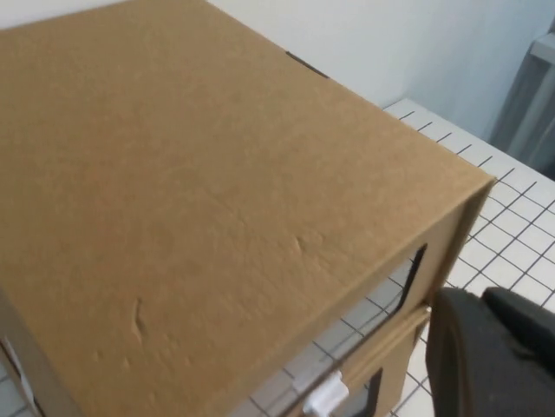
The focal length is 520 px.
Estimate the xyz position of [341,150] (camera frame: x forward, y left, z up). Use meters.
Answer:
(0.357, -0.047, 0.044)

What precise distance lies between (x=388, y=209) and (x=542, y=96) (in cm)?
107.7

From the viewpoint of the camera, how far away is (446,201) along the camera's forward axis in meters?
0.338

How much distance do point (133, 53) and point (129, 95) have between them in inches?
2.40

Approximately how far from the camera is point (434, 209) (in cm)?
33.1

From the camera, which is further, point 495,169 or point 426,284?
point 495,169

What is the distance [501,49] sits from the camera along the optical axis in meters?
1.124

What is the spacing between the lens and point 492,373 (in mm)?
81

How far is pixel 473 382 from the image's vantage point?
0.079 m

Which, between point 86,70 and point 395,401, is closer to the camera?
point 86,70

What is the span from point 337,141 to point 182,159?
0.109m

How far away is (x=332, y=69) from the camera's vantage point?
0.797 m

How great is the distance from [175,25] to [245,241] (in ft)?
0.836

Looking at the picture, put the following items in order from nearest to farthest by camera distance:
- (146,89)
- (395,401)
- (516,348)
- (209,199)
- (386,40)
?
1. (516,348)
2. (209,199)
3. (146,89)
4. (395,401)
5. (386,40)

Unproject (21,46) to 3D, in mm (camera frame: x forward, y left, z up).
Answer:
(410, 194, 131)

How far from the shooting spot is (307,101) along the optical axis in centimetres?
39.6

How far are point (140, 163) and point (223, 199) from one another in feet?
0.196

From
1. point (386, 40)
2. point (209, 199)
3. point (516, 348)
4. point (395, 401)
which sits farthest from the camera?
point (386, 40)

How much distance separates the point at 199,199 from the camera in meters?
0.307

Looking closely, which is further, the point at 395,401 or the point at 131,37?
the point at 395,401

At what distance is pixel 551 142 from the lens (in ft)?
4.269

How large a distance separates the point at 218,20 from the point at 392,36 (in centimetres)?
45.8

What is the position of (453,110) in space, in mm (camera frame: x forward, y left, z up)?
(1150, -394, 227)
